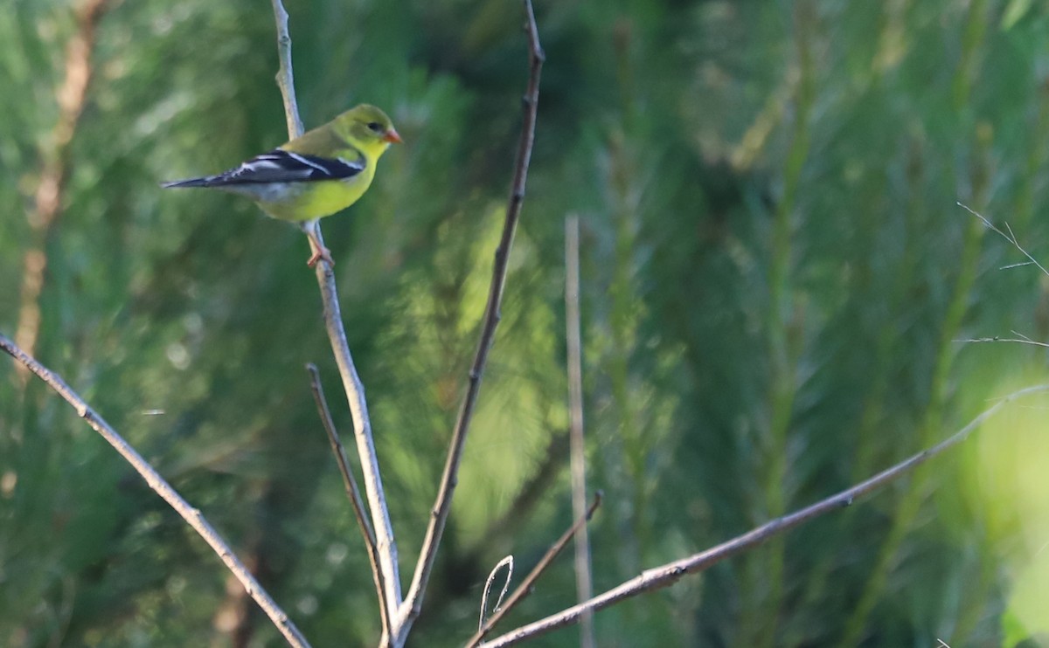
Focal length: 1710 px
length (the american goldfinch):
12 cm
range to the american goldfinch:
87 cm
